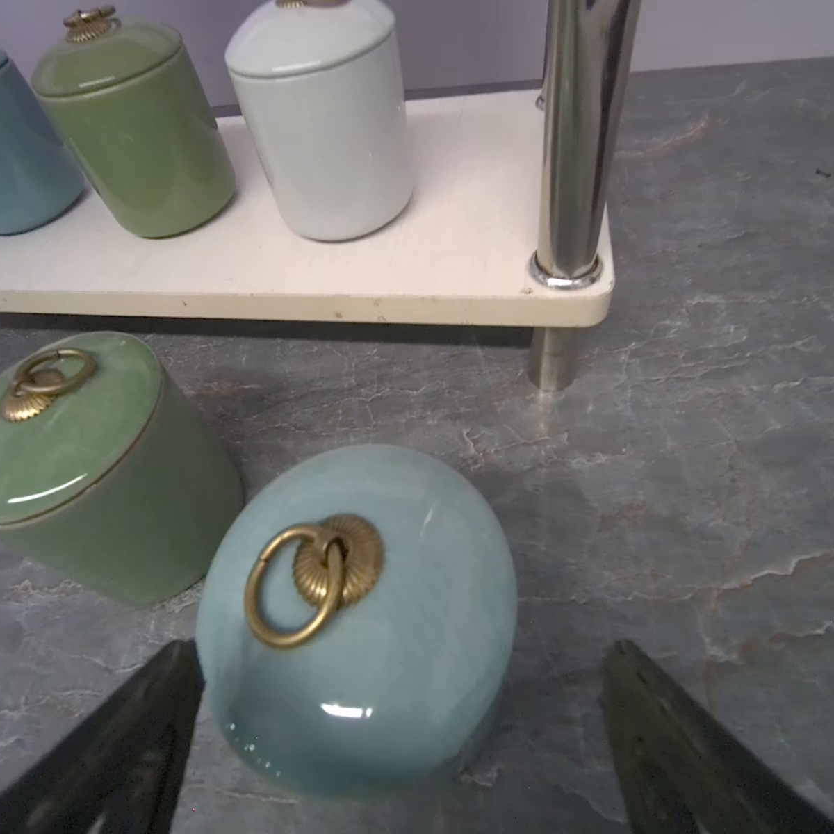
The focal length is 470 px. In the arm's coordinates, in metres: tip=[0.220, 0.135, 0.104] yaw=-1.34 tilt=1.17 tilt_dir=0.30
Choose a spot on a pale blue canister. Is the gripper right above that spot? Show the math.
Pale blue canister: pixel (350, 620)
Going straight down, the gripper lands at: (397, 672)
Error right in the image ≈ -0.009 m
Error up in the image ≈ 0.009 m
Image right, in the arm's axes = (cos(yaw), sin(yaw)) = (cos(-1.34), sin(-1.34)) = (0.229, -0.973)
Image up, in the arm's axes = (-sin(yaw), cos(yaw)) = (0.973, 0.229)
Move = error right * image right + error up * image up = -0.009 * (0.229, -0.973) + 0.009 * (0.973, 0.229) = (0.007, 0.011) m
Goal = tip + move = (0.220, 0.135) + (0.007, 0.011) = (0.227, 0.146) m
Length of the move = sqrt(0.007^2 + 0.011^2) = 0.013 m
Lined up (within 0.02 m)? 0.013 < 0.02, so yes
